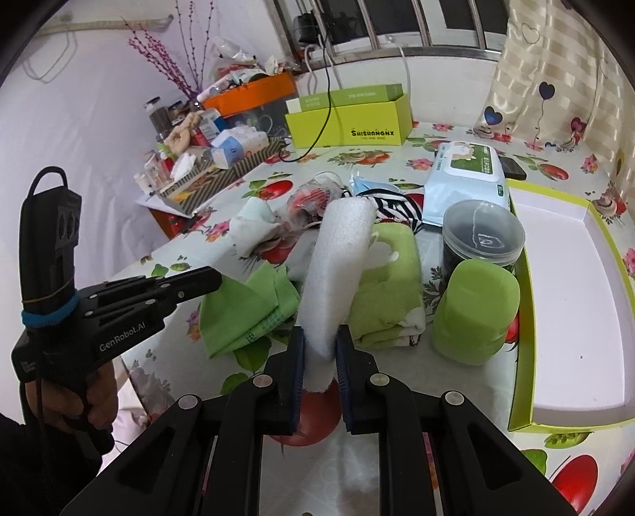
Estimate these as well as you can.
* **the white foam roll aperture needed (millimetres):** 25
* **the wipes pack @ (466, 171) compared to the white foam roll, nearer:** white foam roll
